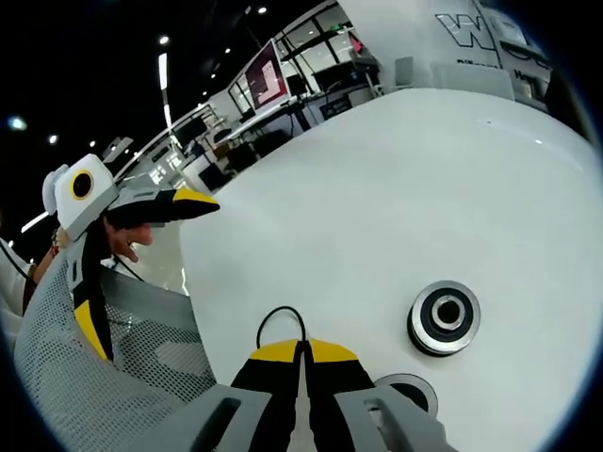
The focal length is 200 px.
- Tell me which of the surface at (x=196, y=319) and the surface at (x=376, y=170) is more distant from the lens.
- The farther one is the surface at (x=376, y=170).
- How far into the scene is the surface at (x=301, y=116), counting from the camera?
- Estimated at 67.8 cm.
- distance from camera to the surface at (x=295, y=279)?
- Somewhere near 16.4 cm.
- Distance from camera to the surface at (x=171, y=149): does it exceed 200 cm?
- Yes
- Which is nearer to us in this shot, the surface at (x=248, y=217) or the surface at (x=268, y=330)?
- The surface at (x=268, y=330) is in front.
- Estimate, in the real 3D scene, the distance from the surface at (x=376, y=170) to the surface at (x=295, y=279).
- About 17.1 cm.
